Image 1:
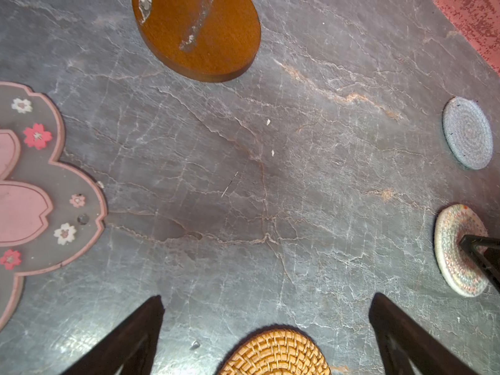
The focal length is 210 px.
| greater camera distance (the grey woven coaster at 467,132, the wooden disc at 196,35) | The grey woven coaster |
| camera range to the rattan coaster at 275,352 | 6.5 inches |
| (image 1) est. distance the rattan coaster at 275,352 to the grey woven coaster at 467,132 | 14.8 inches |
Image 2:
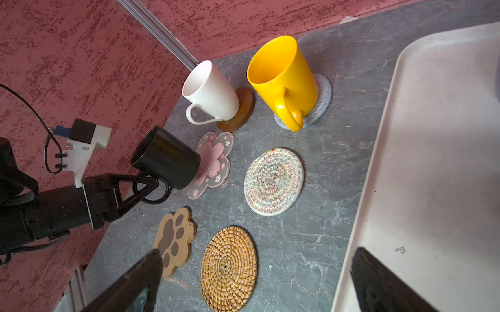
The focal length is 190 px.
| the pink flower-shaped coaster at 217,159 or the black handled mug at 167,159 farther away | The pink flower-shaped coaster |
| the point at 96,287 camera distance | 19.7 inches |
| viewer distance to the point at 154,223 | 18.3 inches |
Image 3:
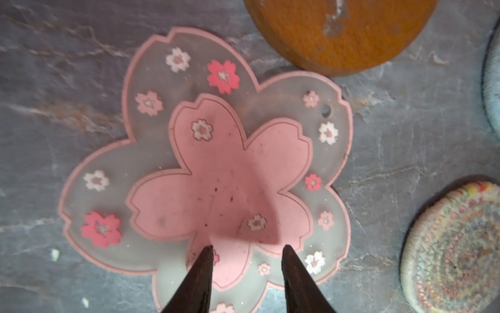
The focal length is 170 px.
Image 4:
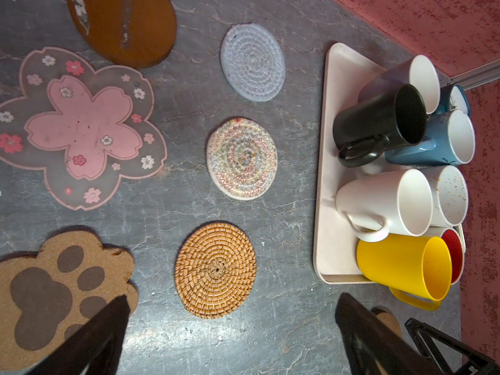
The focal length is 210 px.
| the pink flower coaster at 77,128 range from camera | 8.0 inches |
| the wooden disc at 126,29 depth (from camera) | 8.7 inches |
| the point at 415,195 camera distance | 12.7 inches |
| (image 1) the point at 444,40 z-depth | 12.5 inches |
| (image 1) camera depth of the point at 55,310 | 5.5 inches |
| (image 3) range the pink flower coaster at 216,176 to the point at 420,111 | 5.2 inches |
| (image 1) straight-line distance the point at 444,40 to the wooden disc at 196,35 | 15.7 inches |
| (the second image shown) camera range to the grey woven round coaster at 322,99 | 12.3 inches |
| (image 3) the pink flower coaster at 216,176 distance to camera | 3.7 inches |
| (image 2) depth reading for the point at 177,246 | 14.8 inches |
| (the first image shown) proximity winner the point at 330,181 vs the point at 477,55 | The point at 330,181 |
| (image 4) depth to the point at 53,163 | 7.5 inches |
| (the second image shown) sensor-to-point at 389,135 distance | 9.2 inches |
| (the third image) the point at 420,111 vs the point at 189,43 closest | The point at 189,43 |
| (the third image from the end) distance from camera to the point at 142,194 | 13.3 inches |
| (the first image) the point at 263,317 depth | 6.8 inches |
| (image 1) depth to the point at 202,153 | 7.1 inches |
